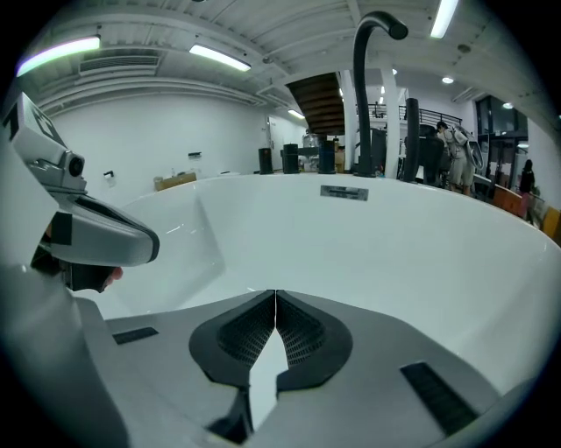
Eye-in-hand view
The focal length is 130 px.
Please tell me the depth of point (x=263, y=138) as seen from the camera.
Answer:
3.76 metres
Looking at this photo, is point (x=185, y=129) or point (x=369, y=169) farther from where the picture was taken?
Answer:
point (x=185, y=129)
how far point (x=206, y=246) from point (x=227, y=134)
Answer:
3.36 metres
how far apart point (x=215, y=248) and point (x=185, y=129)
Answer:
2.96 metres
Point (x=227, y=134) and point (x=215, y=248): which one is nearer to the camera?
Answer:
point (x=215, y=248)
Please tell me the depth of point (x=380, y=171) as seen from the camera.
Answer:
2.19 metres
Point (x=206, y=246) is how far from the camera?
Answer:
0.61 metres
